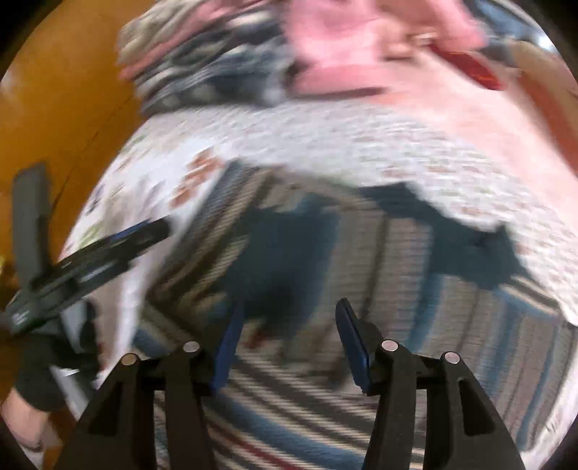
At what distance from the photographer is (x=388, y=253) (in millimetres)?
185

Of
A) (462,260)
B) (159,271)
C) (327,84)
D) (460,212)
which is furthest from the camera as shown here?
(327,84)

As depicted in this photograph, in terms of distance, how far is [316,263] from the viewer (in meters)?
0.20

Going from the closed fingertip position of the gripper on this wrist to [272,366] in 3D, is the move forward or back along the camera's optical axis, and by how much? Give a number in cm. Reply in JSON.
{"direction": "forward", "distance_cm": 3.9}

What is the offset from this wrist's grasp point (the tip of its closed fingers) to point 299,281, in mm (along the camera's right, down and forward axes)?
(8, -5, 64)

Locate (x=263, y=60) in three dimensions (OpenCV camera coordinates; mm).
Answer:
(-39, -277, 243)

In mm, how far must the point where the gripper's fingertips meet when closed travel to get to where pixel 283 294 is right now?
63

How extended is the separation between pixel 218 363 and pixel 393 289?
0.15m

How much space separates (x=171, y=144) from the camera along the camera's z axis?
32.6 cm

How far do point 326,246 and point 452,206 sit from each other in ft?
0.50

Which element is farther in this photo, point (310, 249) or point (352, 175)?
point (352, 175)

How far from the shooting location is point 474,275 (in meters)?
0.15

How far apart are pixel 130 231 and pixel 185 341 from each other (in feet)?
0.39

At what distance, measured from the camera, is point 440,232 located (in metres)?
0.18

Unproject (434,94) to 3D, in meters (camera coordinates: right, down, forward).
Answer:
(0.273, -0.286, 0.276)

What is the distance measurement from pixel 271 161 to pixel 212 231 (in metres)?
0.11

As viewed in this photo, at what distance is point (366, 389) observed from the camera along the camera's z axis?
64mm

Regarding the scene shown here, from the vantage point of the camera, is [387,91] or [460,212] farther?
[387,91]

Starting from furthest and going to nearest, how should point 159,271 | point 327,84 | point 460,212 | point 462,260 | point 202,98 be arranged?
point 202,98 > point 327,84 > point 159,271 > point 460,212 > point 462,260

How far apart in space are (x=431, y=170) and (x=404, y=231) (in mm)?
100

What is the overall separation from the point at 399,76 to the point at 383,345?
48.6 cm

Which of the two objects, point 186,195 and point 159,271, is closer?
point 159,271

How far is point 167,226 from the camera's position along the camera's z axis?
0.17 m

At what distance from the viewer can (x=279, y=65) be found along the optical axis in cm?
25.3

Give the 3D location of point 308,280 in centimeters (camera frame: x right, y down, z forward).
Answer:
(1.7, 3.0, 19.2)

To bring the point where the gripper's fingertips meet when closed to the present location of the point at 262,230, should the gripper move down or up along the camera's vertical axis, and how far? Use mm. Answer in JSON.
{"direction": "up", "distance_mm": 52}

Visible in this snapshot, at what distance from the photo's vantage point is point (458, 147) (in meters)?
0.22
